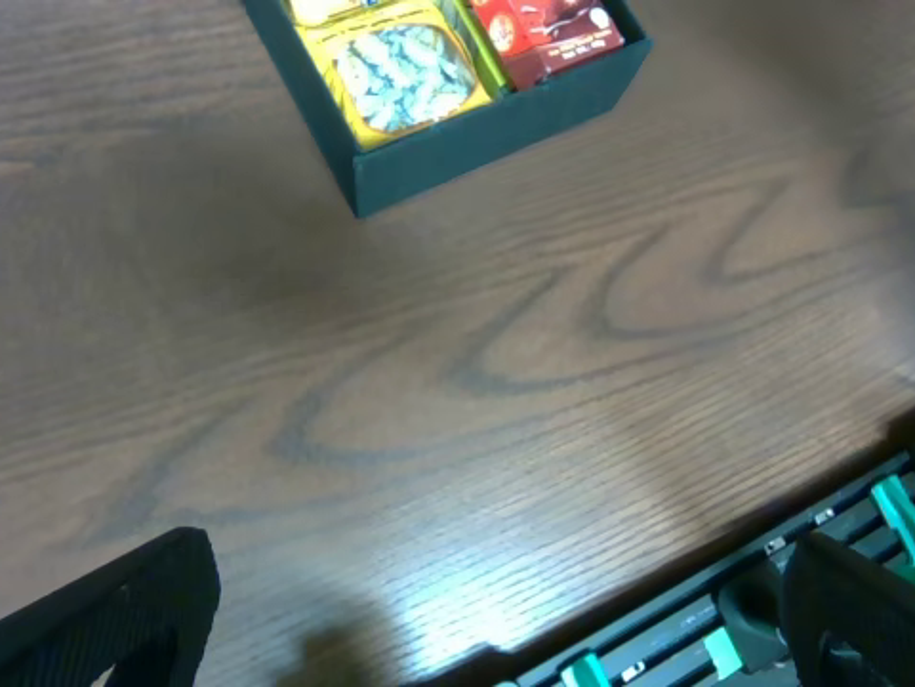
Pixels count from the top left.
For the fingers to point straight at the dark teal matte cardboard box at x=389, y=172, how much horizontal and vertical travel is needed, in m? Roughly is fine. Move 0.06 m to the left and 0.00 m up.
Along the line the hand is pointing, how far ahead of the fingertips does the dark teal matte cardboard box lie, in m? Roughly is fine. 0.30 m along the approach axis.
